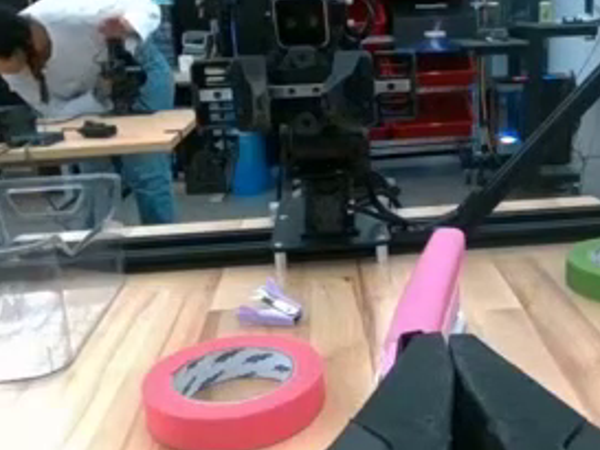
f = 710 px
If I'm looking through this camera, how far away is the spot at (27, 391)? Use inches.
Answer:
21.4 inches
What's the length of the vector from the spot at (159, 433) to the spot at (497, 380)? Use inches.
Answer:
15.9 inches
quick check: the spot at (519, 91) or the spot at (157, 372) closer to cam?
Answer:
the spot at (157, 372)
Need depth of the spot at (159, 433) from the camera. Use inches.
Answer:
18.0 inches
